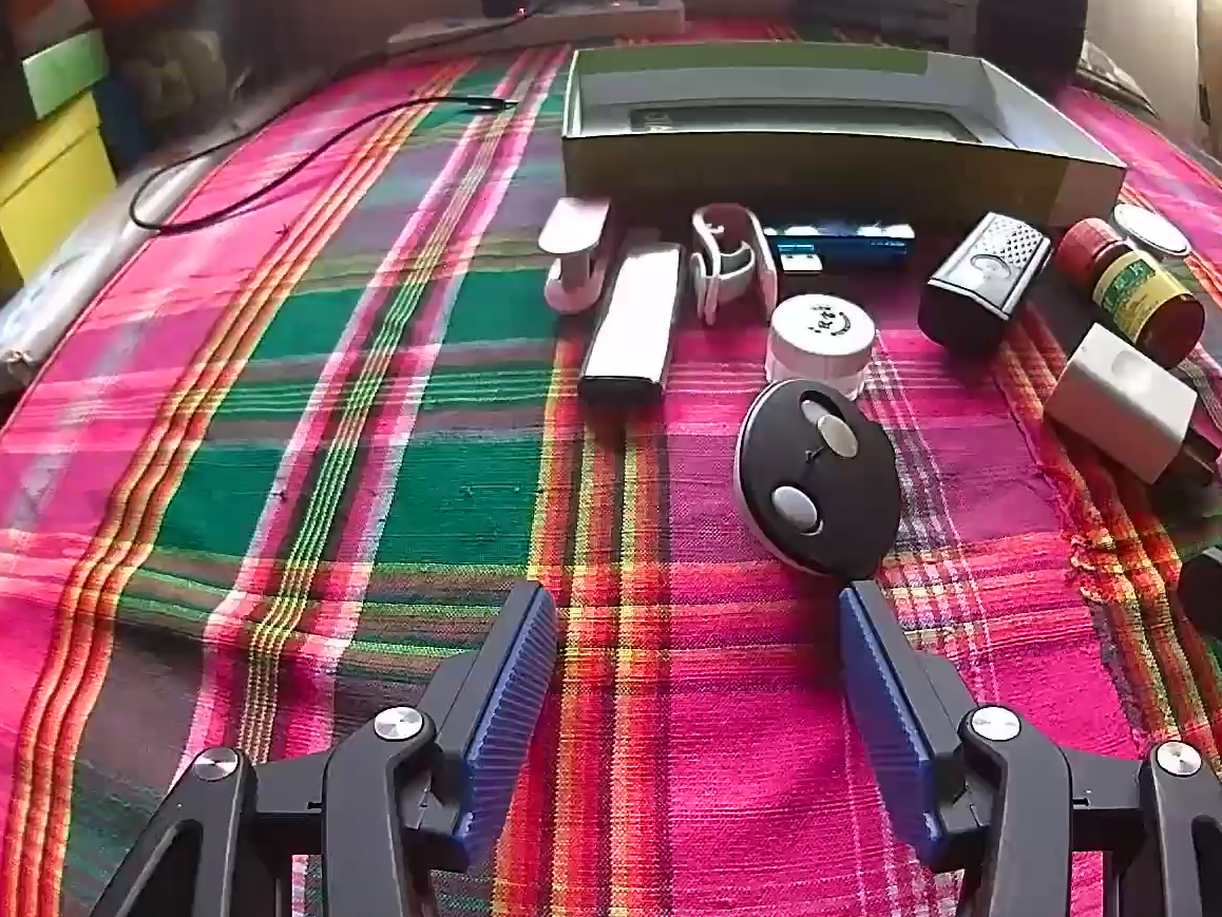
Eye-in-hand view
> What's nearer the camera in this picture, the silver bar or the power strip?
Options: the silver bar | the power strip
the silver bar
> What is the distance between the camera and the white round jar?
Options: 24.8 centimetres | 39.5 centimetres | 62.9 centimetres | 15.6 centimetres
15.6 centimetres
> Could you tell me how far apart the open green box @ (843,163) and the white charger plug @ (1124,400) really are?
Options: 1.6 centimetres | 12.9 centimetres | 3.3 centimetres | 6.5 centimetres
12.9 centimetres
> Which is nearest the camera out of the yellow label and the white charger plug?
Options: the white charger plug | the yellow label
the white charger plug
> between the pink holder and the open green box which is further from camera
Options: the open green box | the pink holder
the open green box
